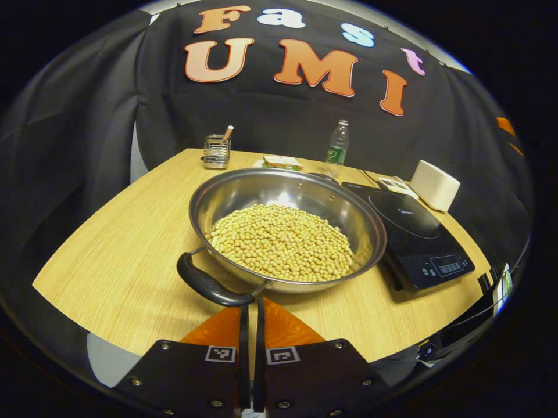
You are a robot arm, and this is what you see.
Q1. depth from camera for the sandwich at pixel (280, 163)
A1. approx. 52.2 cm

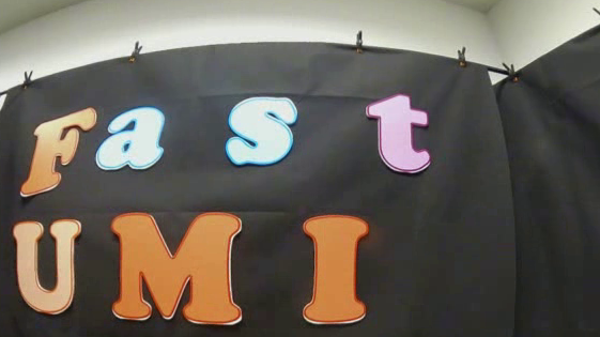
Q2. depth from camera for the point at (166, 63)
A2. approx. 108.3 cm

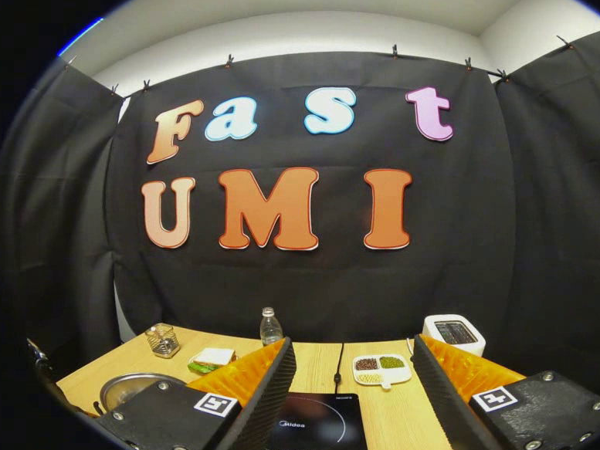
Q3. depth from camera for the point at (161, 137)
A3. approx. 94.2 cm

